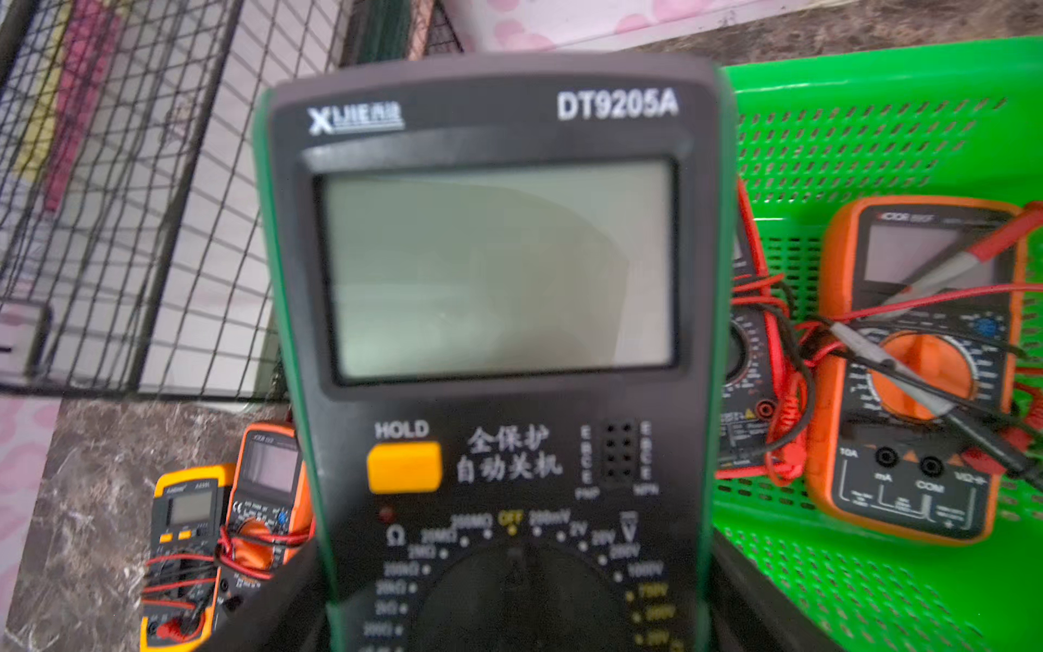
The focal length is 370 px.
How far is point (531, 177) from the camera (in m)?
0.06
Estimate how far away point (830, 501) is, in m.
0.20
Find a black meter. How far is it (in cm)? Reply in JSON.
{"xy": [497, 205], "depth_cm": 6.4}
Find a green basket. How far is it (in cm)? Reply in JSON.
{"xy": [921, 120], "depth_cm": 18.6}
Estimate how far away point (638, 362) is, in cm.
6.7
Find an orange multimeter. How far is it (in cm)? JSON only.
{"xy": [888, 476], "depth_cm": 19.4}
